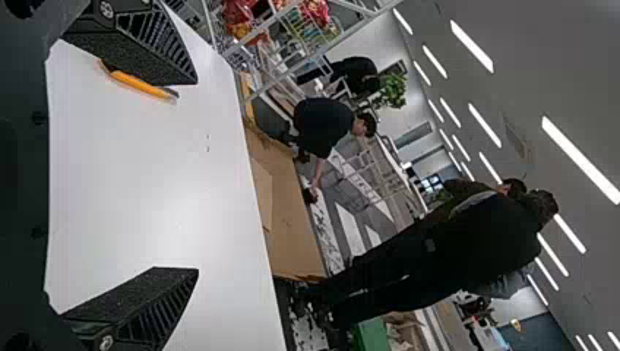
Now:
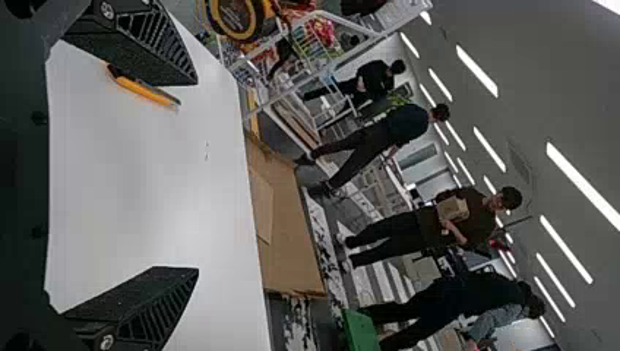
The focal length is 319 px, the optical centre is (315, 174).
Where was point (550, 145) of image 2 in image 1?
[545, 119]
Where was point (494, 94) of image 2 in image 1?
[490, 69]
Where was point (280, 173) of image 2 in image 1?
[278, 160]
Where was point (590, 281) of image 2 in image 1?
[583, 251]
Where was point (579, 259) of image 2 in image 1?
[573, 230]
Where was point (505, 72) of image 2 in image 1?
[500, 46]
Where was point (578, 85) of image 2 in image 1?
[574, 57]
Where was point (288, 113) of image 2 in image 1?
[283, 96]
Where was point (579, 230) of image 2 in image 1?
[574, 202]
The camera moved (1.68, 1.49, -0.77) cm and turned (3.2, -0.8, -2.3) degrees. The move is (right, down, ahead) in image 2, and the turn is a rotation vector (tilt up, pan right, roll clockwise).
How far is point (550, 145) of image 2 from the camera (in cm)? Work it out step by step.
Same point in image 1: (545, 119)
Lens distortion: small
Corrected for the turn = (545, 119) rotated by (-3.2, 0.8, 2.3) degrees = (552, 146)
Disparity in x = 552 - 550 = 2 px, too small to triangulate
Depth by eye: about 392.8 cm
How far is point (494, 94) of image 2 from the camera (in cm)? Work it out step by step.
Same point in image 1: (490, 69)
Lens distortion: small
Corrected for the turn = (490, 69) rotated by (-3.2, 0.8, 2.3) degrees = (497, 95)
Disparity in x = 497 - 494 = 3 px, too small to triangulate
Depth by eye: about 489.2 cm
